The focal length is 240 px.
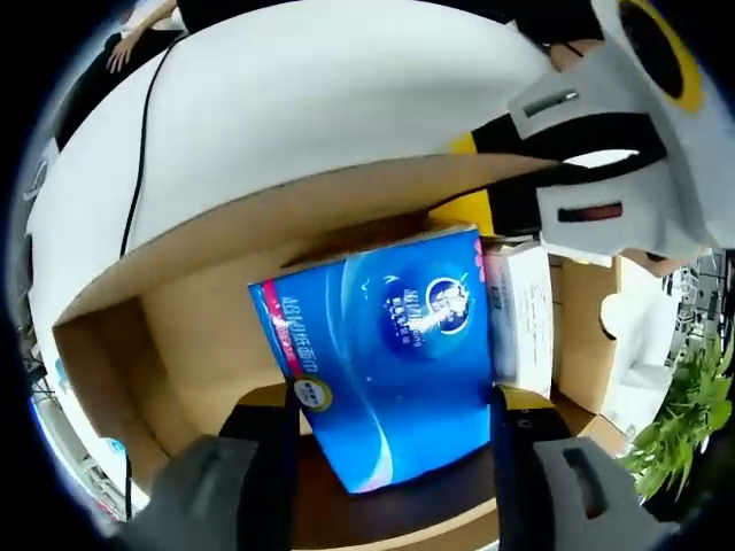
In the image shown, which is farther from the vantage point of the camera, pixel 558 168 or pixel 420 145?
pixel 420 145

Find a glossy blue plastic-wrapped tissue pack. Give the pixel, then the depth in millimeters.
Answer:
[385,344], 89 millimeters

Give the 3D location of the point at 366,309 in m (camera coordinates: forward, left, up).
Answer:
(0.086, 0.006, -0.011)

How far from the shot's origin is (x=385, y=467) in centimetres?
9.8

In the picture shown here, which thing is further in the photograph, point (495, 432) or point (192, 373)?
point (192, 373)

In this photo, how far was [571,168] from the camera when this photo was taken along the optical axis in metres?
0.062

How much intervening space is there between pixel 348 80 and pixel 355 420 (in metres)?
0.209

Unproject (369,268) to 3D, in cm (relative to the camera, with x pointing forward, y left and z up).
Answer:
(8.6, 0.5, 0.4)

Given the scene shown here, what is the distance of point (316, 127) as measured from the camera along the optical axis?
0.131 meters

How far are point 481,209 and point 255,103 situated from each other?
0.532 ft

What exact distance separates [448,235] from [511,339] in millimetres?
58

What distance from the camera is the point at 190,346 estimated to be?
0.122 m

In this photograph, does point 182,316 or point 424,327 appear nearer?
point 424,327

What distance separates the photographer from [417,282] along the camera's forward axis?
90 millimetres

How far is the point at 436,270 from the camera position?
0.301ft

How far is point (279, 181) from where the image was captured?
130mm

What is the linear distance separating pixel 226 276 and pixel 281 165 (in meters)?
0.076

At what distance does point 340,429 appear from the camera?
3.56 inches
